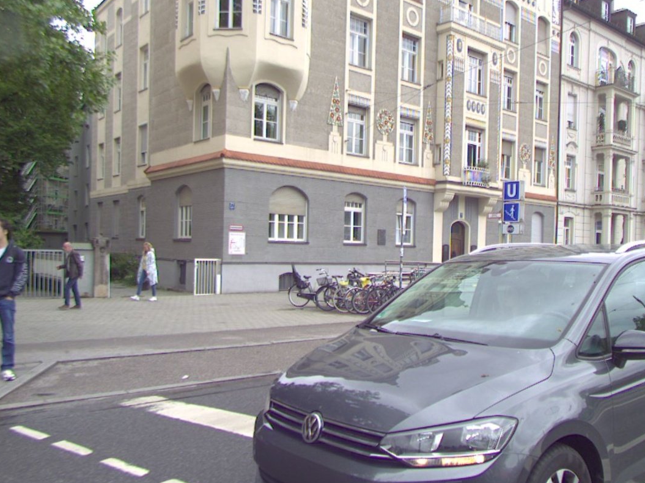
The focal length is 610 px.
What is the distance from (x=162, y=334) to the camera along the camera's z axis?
1098 cm

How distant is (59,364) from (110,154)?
3184 centimetres

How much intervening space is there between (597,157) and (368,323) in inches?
1561

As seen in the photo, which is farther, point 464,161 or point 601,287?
point 464,161

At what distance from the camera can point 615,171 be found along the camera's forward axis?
126ft

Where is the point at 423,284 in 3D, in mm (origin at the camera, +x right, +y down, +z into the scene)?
(742, 304, 4420)

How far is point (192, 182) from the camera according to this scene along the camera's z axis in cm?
2443

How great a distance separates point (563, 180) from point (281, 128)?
68.8ft

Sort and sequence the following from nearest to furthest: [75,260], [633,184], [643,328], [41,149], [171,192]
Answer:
[643,328] < [75,260] < [171,192] < [633,184] < [41,149]

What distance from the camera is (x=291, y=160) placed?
23947mm

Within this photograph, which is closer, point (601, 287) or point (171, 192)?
point (601, 287)

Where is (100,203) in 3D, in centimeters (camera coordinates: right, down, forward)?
(-1431, -238, 3968)

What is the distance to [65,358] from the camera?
826 centimetres

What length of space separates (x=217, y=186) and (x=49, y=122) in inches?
1112

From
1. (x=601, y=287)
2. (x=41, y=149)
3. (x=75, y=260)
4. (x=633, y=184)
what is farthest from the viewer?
(x=41, y=149)

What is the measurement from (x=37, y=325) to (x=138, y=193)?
2023 cm

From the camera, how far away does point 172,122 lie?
1030 inches

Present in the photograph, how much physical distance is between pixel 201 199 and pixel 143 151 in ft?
32.7

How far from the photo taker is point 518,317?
15.4ft

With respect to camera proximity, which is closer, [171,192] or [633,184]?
[171,192]

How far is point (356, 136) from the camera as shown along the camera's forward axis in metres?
26.6

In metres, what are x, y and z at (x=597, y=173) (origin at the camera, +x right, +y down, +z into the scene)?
(17.91, -4.28, 39.16)

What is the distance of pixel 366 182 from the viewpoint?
87.8 ft
